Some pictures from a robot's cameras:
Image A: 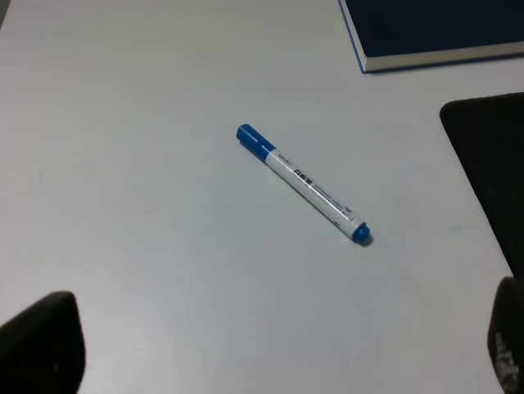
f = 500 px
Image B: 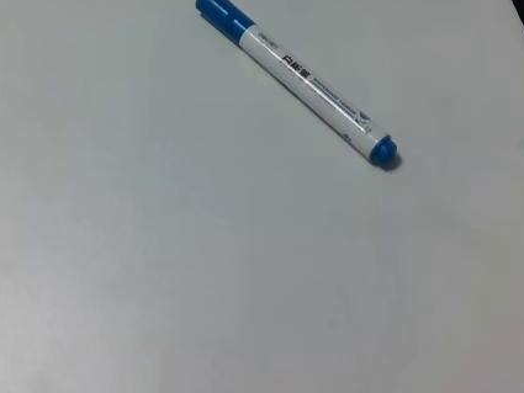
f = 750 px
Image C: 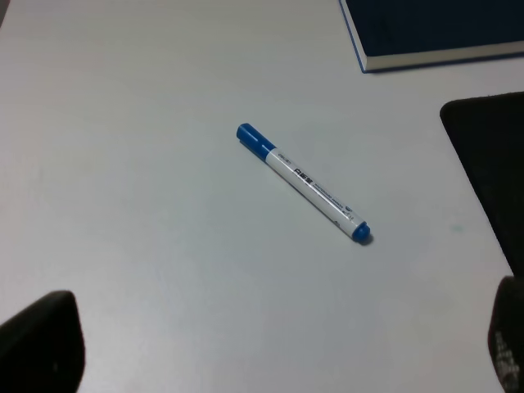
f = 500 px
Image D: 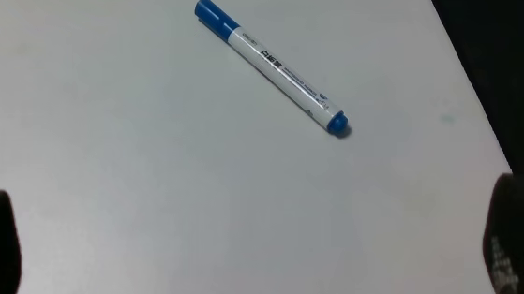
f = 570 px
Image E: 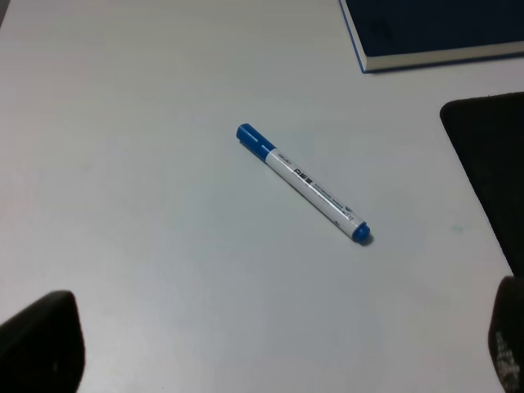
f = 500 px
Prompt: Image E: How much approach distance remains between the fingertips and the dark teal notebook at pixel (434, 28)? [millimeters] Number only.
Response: 406

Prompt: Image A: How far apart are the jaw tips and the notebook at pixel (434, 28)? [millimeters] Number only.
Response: 438

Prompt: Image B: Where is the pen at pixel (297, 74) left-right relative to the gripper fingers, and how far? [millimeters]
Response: right 27

